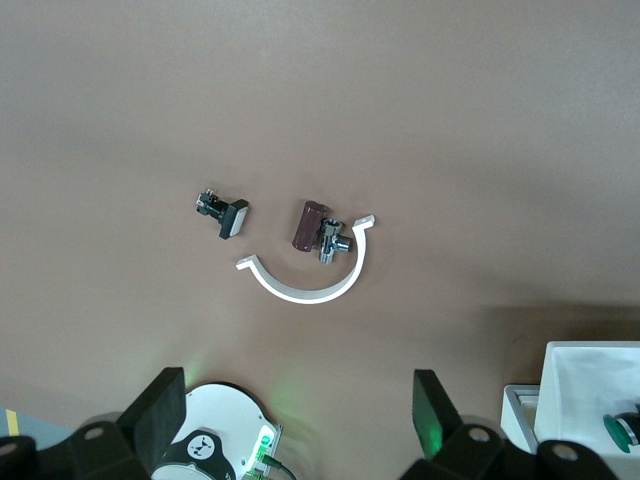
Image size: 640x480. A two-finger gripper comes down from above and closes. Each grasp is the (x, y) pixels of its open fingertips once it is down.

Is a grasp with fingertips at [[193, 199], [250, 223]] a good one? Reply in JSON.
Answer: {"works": true}

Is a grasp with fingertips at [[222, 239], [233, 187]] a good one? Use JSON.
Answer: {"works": true}

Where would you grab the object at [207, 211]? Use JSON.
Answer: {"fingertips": [[199, 191], [244, 231]]}

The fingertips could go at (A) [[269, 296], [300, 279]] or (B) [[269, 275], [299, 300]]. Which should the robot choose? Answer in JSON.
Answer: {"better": "A", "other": "finger_hits_object"}

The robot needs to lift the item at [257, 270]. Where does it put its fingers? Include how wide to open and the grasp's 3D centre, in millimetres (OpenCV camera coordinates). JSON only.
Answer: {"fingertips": [[326, 308], [331, 270]], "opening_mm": 61, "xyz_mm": [8, 64, 546]}

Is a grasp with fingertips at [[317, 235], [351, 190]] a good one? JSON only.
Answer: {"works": false, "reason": "finger_hits_object"}

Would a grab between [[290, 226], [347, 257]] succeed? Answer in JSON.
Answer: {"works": true}

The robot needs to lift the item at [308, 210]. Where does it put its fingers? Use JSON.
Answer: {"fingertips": [[305, 254], [338, 211]]}

